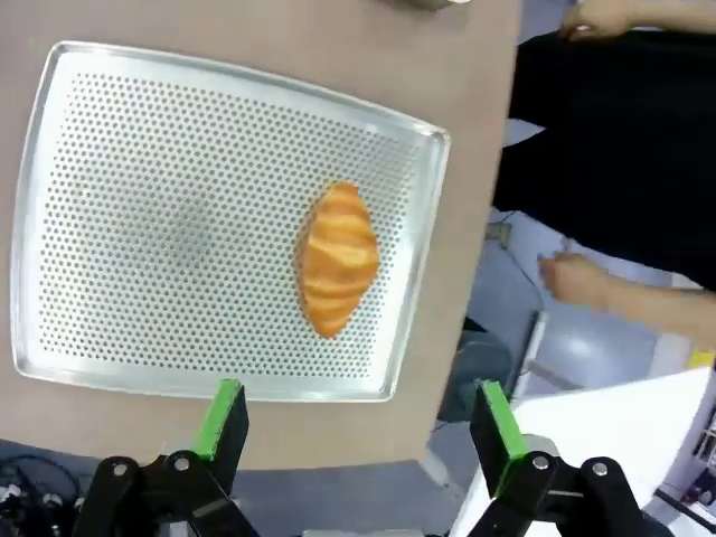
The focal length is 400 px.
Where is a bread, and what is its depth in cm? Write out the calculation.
Pixel: (337, 261)
Endpoints: (337, 182), (337, 335)
Apparent size = 335 − 182 = 153 px
True size ≈ 14.0 cm
Distance from the camera = focal length × true size / apparent size = 400 × 14.0 / 153 = 36.6 cm
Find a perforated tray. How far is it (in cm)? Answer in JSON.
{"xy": [135, 224], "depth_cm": 31.3}
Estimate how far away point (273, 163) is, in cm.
35.1
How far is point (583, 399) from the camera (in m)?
0.645
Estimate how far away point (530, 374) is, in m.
1.845
